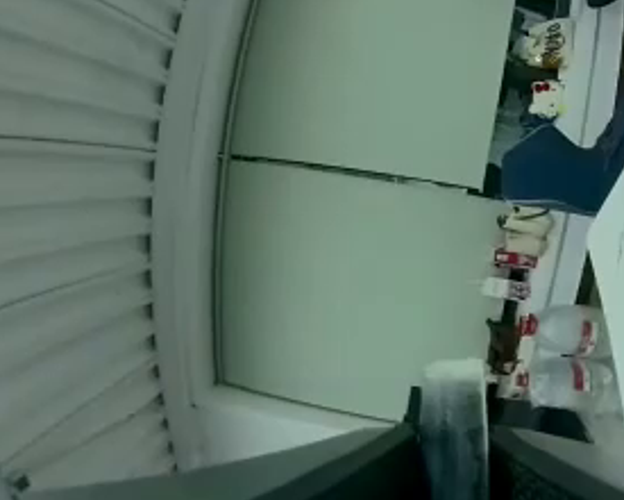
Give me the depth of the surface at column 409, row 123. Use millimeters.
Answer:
2188 millimeters.
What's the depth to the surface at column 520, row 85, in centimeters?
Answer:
191.0 centimeters.
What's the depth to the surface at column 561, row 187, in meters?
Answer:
1.043 meters.
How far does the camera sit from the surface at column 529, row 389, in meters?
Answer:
1.438 meters.
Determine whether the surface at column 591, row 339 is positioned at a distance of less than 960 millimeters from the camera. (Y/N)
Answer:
N.
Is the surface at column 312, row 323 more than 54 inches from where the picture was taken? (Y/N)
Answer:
Y.
